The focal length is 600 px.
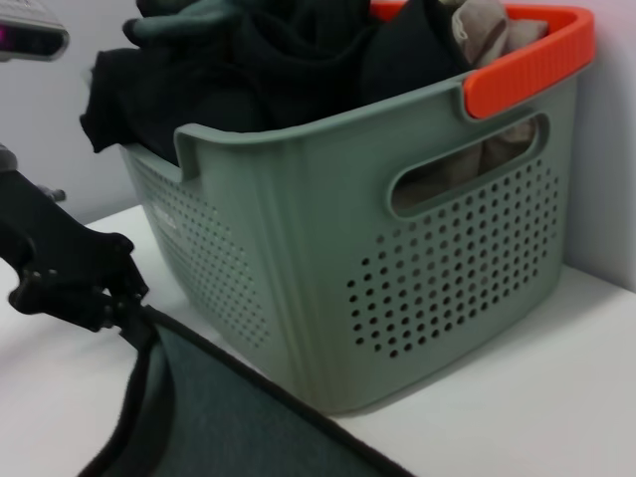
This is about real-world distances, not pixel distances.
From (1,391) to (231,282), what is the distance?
0.734 ft

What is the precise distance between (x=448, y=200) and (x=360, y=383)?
12.5 centimetres

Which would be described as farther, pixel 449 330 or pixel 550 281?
pixel 550 281

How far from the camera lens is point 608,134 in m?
0.40

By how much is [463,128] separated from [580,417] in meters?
0.18

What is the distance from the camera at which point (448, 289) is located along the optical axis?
1.199ft

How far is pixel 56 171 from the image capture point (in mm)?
684

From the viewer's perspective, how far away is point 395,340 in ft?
1.19

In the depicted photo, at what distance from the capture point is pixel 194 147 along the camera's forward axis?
1.038ft

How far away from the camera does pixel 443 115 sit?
30.2cm

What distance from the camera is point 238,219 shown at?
321 millimetres

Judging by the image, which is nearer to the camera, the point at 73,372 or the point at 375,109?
the point at 375,109

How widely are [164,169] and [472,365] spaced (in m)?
0.24

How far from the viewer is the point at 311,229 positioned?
302 mm

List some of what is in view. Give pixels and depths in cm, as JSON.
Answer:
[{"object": "towel", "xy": [230, 428], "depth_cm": 36.6}, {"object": "pale green perforated box", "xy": [328, 269], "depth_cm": 31.7}]

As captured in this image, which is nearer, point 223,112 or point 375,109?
point 375,109

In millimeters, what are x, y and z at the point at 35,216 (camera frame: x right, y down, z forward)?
(-191, -15, 414)

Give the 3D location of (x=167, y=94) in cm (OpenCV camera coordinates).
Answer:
(-10.2, -9.9, 41.5)
